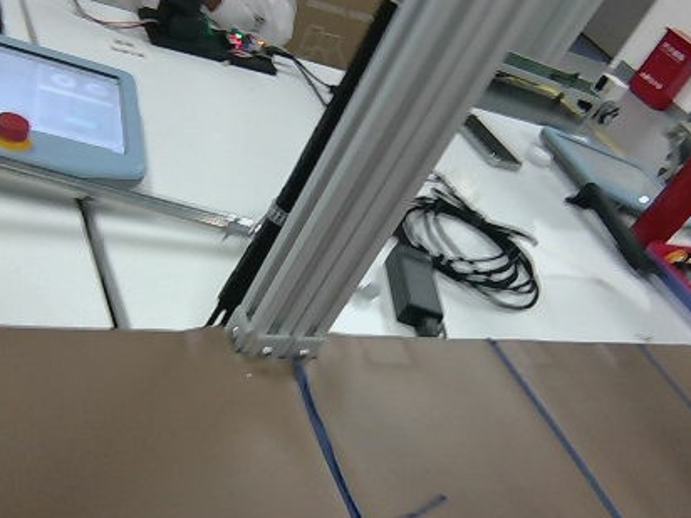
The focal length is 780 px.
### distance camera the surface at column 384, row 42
16.6 in

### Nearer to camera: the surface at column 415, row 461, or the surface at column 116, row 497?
the surface at column 116, row 497

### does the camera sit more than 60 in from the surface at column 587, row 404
no

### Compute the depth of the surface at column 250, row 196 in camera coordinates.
33.7 in

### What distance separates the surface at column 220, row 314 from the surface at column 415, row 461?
6.8 in

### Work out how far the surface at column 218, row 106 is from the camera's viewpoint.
38.9 in

